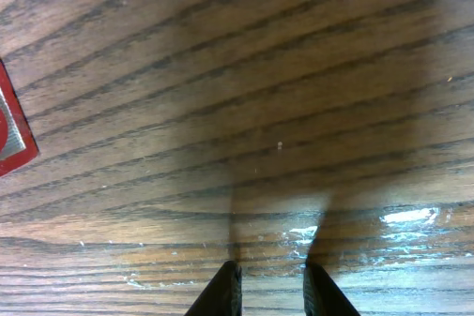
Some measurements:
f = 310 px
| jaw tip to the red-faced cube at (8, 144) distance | 3 in |
